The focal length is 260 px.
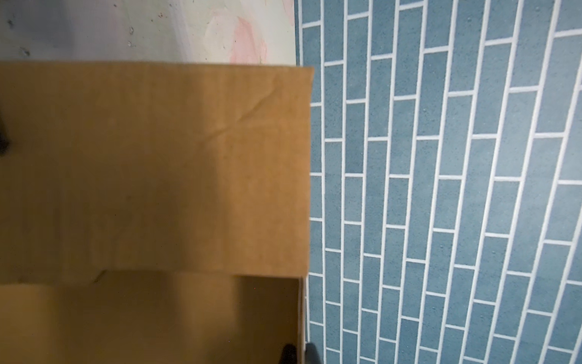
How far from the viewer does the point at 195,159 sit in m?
0.068

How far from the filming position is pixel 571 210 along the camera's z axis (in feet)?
1.278

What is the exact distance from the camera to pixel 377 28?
45.5 cm

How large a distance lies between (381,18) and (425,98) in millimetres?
144

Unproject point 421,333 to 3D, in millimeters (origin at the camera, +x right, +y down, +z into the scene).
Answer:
(274, 299, 506)

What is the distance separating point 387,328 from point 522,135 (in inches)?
16.39

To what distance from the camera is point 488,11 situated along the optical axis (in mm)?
398

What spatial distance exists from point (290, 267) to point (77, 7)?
0.199 m

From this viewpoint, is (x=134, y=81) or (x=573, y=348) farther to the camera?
(x=573, y=348)

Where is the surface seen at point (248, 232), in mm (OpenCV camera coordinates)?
(-11, 13, 66)

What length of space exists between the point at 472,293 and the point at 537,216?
164 mm

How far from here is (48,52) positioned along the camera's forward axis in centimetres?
15.1

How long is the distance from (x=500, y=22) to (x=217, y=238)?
1.692 ft

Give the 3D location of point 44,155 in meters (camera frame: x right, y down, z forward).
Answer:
(-0.064, -0.006, 0.070)

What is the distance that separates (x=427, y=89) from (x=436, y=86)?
1.3 centimetres

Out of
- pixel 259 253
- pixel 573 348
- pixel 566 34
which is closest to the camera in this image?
pixel 259 253

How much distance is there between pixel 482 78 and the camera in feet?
1.347

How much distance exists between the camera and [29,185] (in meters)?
0.070

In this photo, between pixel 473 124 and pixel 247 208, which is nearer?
pixel 247 208

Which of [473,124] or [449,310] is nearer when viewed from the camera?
[473,124]

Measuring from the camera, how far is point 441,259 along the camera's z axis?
0.470 m

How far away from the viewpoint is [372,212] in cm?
50.3

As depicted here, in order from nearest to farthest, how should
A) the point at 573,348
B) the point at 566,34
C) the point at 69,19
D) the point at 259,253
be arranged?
the point at 259,253 → the point at 69,19 → the point at 566,34 → the point at 573,348
